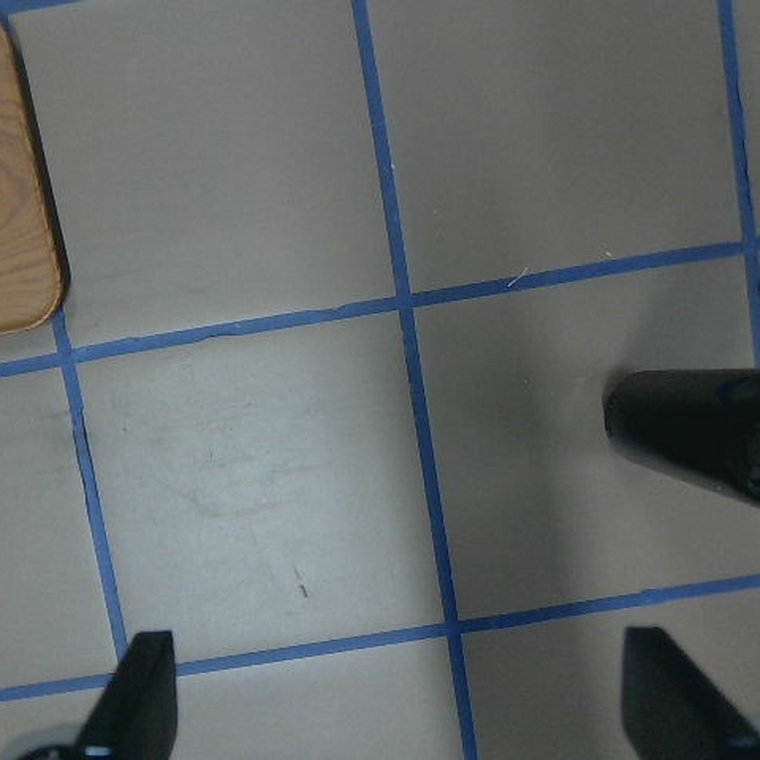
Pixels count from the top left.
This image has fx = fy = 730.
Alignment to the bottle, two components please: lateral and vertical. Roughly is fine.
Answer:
right by 0.18 metres and up by 0.01 metres
